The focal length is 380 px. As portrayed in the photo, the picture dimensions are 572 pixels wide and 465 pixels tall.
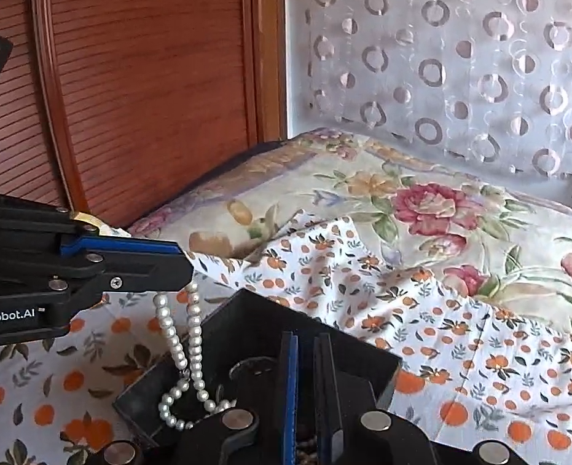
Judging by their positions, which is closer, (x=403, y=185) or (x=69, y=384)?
(x=69, y=384)

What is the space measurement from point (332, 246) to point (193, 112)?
61.4 centimetres

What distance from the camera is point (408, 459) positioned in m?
0.06

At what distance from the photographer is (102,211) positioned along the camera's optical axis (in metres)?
0.92

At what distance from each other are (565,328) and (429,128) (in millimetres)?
1490

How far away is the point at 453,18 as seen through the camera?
1506 mm

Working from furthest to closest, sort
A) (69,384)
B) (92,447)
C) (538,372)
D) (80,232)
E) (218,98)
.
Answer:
(218,98) → (538,372) → (69,384) → (92,447) → (80,232)

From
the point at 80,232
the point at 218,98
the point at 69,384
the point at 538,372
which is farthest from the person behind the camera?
the point at 218,98

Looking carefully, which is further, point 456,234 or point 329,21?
point 329,21

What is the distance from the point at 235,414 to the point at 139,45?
3.331ft

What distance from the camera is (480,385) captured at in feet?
1.66

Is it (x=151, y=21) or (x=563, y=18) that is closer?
(x=151, y=21)

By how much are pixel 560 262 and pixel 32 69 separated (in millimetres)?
1342

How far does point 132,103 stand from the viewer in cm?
90.1

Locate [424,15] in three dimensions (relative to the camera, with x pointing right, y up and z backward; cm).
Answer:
(67.4, 109.9, -158.4)

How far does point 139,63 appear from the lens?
0.88 meters

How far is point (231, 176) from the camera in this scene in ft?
3.50

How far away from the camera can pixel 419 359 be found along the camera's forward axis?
572 mm

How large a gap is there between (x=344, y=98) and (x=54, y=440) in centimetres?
214.2

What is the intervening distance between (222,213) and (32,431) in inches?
27.60

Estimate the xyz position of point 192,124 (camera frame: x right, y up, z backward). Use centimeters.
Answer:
(-28.6, 33.0, -110.0)

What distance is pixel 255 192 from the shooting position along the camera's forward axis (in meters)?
1.00

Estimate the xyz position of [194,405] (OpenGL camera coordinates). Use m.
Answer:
(-0.063, -0.115, -0.231)
